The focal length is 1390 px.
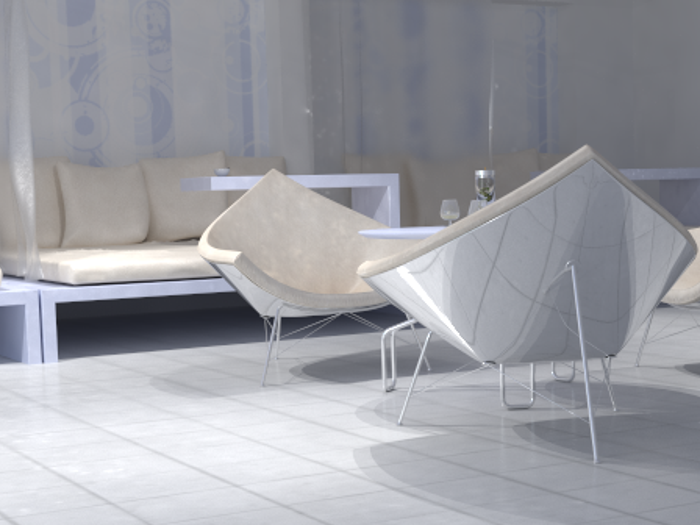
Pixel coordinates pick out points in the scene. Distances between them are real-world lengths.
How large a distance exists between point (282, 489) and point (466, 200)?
396 cm

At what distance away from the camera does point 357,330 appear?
6.62 meters

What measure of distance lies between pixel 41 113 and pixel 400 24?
210cm

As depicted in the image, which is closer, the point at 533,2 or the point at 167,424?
the point at 167,424

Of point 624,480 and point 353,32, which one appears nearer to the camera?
point 624,480

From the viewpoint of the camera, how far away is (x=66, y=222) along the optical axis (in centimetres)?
753

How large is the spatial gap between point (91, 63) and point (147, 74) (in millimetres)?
336

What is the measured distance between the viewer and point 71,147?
7961mm

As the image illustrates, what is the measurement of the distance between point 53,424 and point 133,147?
419 cm

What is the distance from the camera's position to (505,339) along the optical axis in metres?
3.52

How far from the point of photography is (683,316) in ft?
22.4

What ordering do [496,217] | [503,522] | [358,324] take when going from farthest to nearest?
[358,324]
[496,217]
[503,522]

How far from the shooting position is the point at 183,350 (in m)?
5.97

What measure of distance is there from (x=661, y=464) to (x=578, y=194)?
67 centimetres

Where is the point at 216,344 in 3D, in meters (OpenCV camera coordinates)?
(-0.59, 0.37, 6.18)

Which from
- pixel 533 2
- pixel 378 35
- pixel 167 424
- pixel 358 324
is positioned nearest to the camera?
pixel 167 424

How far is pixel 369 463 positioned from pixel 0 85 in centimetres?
332

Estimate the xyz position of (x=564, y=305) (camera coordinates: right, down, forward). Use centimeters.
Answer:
(54, 11, 347)

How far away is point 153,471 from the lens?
3.37 m

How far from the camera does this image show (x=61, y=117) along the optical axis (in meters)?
7.94

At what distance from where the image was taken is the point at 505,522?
2721mm

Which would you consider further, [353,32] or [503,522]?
[353,32]

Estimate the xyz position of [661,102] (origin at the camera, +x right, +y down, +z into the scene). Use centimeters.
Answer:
(212, -109, 938)
